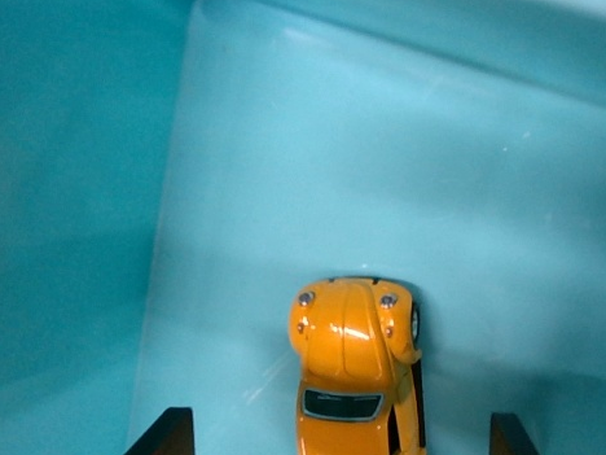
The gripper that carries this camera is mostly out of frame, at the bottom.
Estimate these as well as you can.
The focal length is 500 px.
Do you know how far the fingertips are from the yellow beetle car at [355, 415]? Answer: 1.1 centimeters
